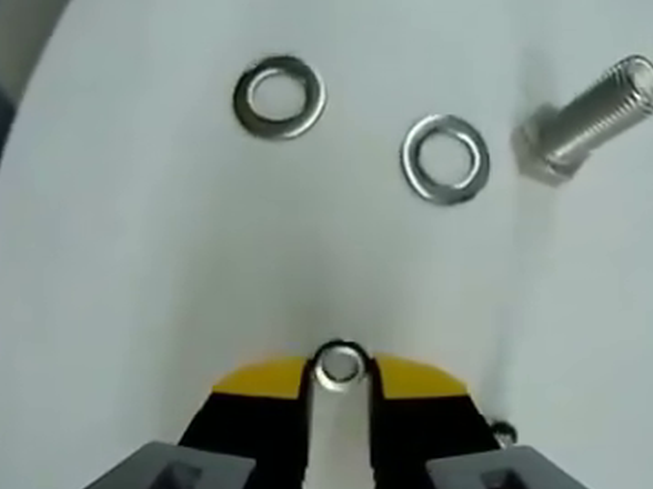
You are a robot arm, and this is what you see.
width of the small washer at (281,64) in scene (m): 0.04
